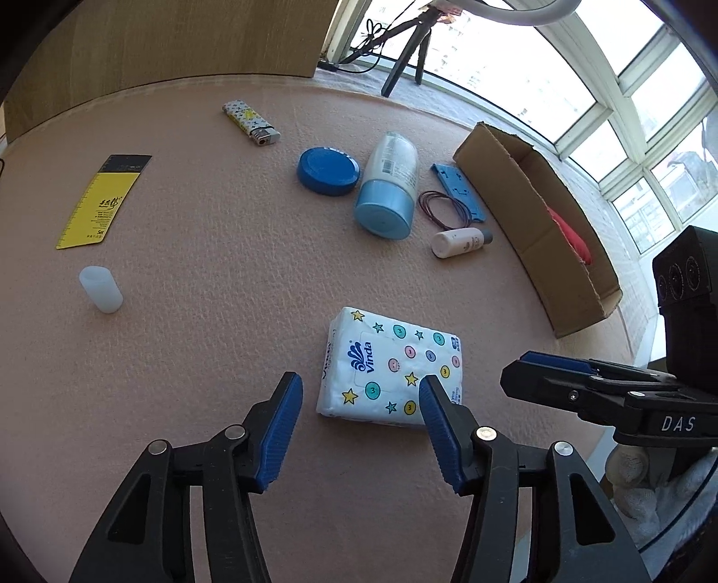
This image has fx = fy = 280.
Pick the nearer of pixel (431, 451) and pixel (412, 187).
pixel (431, 451)
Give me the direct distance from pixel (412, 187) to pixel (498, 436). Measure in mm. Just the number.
182
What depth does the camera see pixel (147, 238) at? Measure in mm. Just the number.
134
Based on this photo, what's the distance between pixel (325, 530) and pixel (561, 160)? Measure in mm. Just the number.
1206
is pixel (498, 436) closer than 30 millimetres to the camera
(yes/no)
No.
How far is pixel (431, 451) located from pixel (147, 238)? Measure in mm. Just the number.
222
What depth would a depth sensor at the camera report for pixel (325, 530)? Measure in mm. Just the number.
108
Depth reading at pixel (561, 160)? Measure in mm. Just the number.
733
